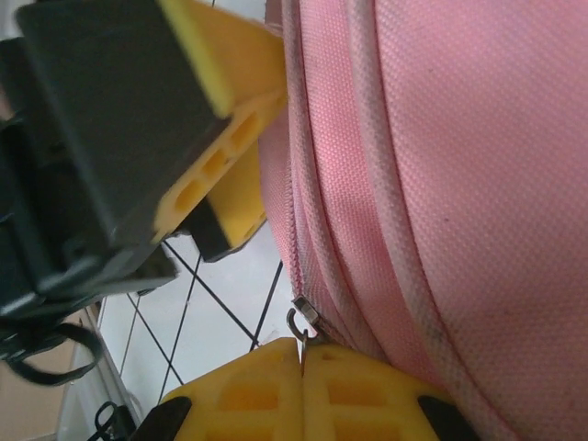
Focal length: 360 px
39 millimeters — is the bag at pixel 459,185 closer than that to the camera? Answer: No
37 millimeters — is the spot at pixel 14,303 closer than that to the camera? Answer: No
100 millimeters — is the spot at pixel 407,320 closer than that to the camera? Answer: Yes
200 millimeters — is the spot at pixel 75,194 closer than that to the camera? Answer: Yes
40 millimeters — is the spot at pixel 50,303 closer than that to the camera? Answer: No
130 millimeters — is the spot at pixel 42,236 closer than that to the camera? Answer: Yes
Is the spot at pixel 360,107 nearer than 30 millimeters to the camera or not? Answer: No
